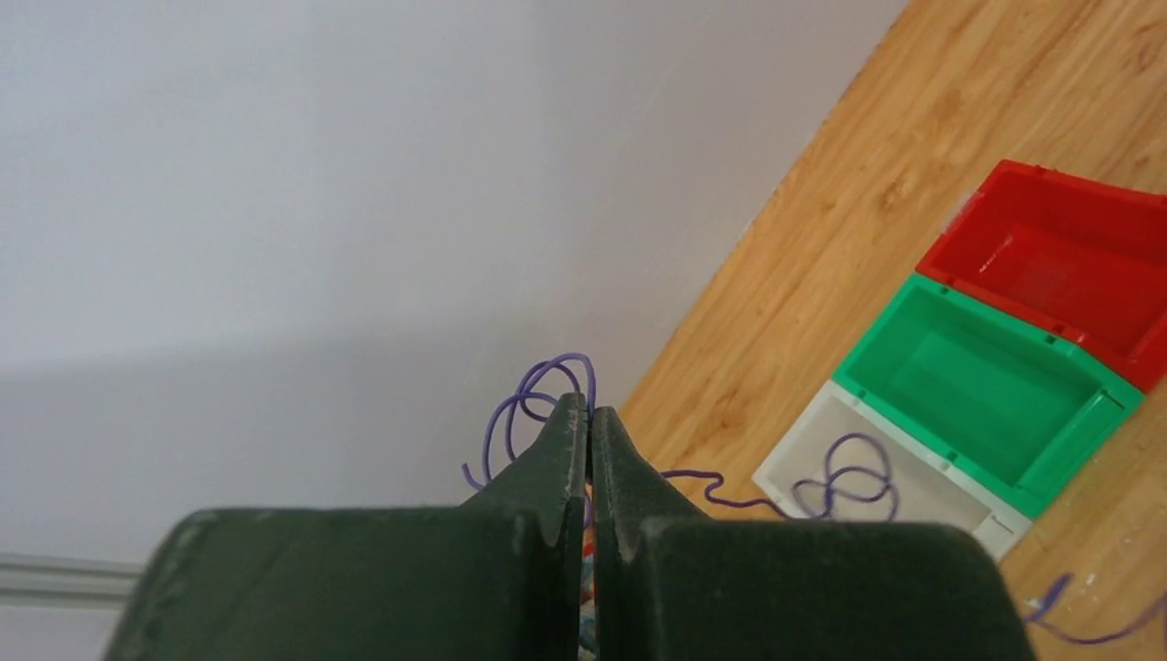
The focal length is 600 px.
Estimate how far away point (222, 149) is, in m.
0.478
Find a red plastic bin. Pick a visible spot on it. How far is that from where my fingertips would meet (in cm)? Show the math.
Where the fingertips would meet: pixel (591, 410), depth ≈ 14.9 cm
Red plastic bin: pixel (1052, 247), depth ≈ 53.0 cm
Forward = object depth − fingertip depth = 53.0 − 14.9 = 38.1 cm
Right of the fingertips ≈ 41.5 cm
Down from the fingertips ≈ -9.9 cm
Distance = √(forward² + right² + down²) = √(38.1² + 41.5² + (-9.9)²) = 57.2 cm
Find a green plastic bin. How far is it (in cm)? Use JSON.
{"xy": [983, 384], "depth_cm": 52.9}
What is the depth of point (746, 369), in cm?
71.1
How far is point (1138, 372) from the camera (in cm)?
42.8
